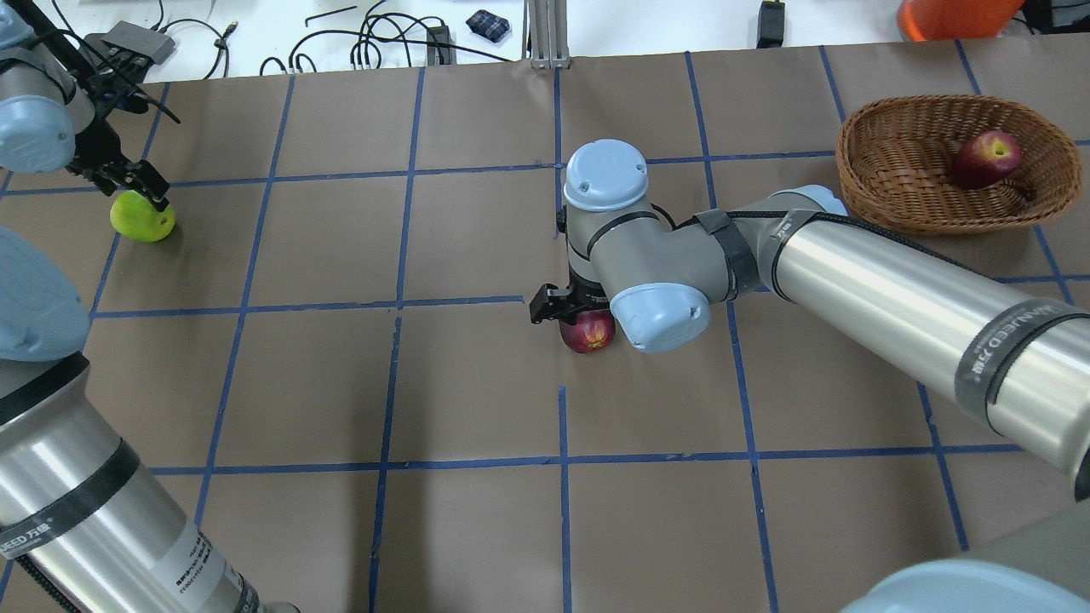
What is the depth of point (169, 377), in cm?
86.6
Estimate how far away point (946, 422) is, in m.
0.78
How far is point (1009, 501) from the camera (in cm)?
74.1
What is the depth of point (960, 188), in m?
0.90
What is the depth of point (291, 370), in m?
0.86
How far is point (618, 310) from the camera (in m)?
0.52
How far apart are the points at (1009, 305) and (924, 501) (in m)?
0.53
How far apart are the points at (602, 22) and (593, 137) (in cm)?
37.3
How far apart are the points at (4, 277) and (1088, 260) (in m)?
1.23
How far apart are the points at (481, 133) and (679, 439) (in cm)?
60.4
